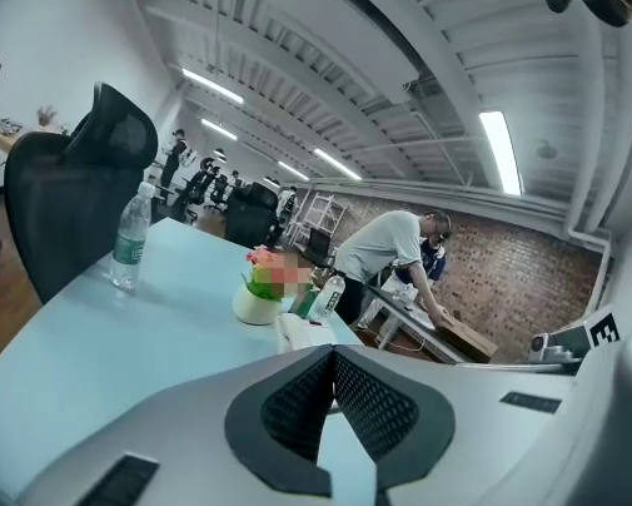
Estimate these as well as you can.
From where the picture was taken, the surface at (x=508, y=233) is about 6 ft away.
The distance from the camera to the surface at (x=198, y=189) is 11 ft.
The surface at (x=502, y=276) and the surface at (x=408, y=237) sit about 7 ft from each other.
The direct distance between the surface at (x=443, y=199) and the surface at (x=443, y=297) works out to 6 ft.
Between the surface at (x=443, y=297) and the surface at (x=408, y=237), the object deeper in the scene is the surface at (x=443, y=297).
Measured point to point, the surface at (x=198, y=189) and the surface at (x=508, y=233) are 18 ft apart.
